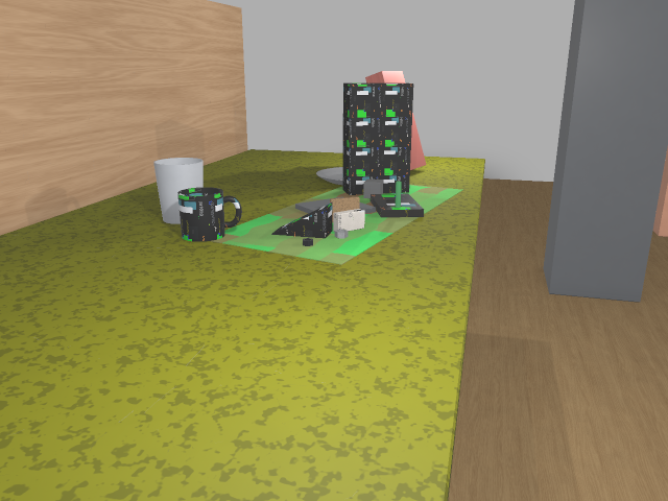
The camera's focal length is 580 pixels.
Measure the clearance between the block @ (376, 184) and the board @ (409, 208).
approximately 1.7 centimetres

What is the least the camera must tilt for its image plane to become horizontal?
approximately 72°

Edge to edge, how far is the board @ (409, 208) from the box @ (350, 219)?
approximately 7.5 centimetres

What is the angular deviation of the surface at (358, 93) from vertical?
approximately 0°

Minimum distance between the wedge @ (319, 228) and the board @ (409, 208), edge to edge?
approximately 12.8 centimetres

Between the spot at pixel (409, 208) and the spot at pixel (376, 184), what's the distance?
approximately 15.4 centimetres

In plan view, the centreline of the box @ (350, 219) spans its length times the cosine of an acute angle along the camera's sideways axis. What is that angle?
approximately 34°

